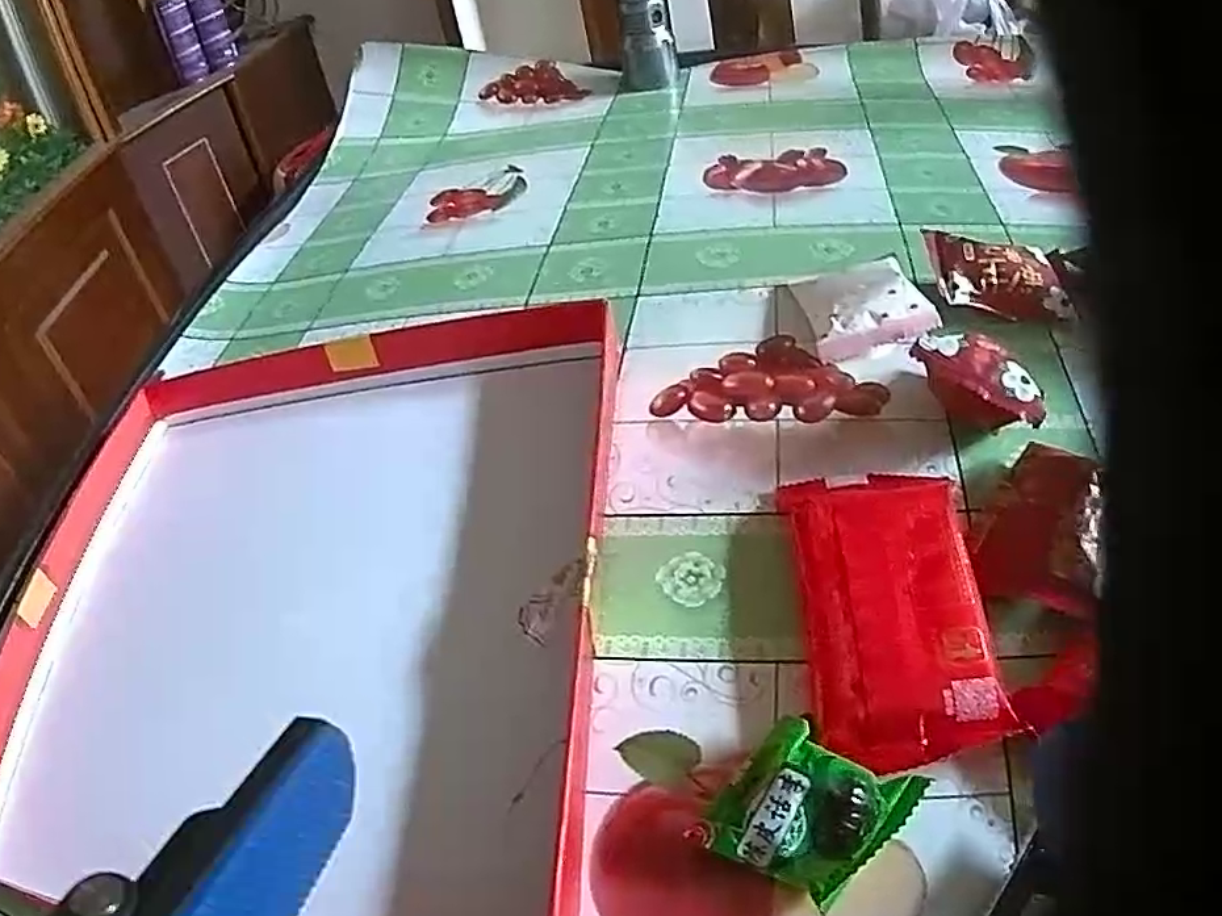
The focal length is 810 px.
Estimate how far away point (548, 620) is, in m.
0.258
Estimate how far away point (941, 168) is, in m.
0.451
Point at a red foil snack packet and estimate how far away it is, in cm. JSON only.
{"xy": [905, 684], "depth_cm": 21.6}
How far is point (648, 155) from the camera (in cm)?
50.4
